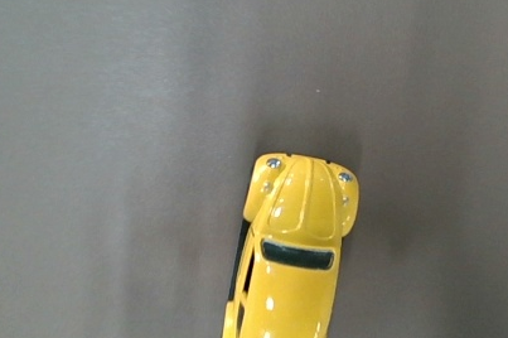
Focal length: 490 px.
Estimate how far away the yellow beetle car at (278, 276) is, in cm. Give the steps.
Actual span ≈ 4.3 cm
Endpoints: (235, 266), (335, 289)
Span in pixels = √((335 - 235)² + (289 - 266)²) = 103 px
Distance from the camera = focal length × actual span / span in pixels = 490 × 4.3 / 103 = 20.5 cm
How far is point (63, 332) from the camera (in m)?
0.220
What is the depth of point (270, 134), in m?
0.219
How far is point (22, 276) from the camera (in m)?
0.216
